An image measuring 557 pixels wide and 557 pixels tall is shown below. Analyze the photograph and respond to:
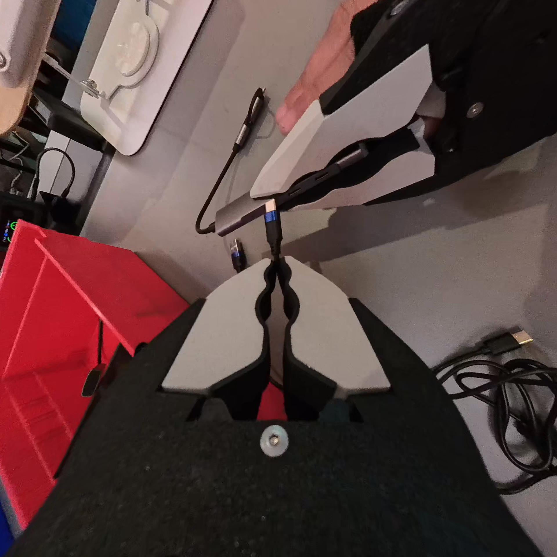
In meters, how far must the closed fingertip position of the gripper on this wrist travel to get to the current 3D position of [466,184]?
0.148

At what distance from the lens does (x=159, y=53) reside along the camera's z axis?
0.937ft

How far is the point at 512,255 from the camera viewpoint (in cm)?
15.5

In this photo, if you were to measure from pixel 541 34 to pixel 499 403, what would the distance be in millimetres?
185

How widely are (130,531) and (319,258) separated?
0.189 metres

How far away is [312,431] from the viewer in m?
0.050

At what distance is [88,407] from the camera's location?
8.24 inches

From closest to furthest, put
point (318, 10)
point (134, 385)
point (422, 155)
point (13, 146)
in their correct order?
point (134, 385), point (422, 155), point (318, 10), point (13, 146)

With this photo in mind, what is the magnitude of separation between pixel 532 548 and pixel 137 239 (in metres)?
0.360

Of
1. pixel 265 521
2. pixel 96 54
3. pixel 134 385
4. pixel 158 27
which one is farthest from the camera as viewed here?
pixel 96 54

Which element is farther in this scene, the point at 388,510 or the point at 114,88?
the point at 114,88

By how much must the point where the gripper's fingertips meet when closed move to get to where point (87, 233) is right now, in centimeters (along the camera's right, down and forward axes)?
(-28.0, -5.6, 20.1)

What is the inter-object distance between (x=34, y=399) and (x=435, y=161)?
444 millimetres

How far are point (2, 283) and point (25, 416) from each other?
149mm

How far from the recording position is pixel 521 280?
15.3 cm

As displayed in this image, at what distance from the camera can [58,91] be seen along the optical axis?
52.17 inches

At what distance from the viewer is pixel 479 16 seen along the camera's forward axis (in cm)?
7.7

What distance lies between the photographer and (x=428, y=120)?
12.2 cm

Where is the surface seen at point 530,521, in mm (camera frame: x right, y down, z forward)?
(160, 154, 148)

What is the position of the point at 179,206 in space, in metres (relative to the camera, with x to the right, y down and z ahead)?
(-0.116, -0.085, 0.274)

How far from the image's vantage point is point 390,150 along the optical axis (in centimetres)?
12.3

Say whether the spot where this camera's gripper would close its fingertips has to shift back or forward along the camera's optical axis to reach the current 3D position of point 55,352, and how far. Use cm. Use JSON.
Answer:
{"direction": "forward", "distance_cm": 16.0}

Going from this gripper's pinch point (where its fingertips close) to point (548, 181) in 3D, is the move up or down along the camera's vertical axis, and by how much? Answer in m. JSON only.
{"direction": "up", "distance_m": 0.051}

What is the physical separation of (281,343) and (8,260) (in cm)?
26.8

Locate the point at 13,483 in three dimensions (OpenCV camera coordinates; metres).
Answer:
(-0.242, 0.187, 0.214)

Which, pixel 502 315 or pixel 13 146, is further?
pixel 13 146

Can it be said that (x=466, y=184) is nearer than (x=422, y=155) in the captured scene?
No
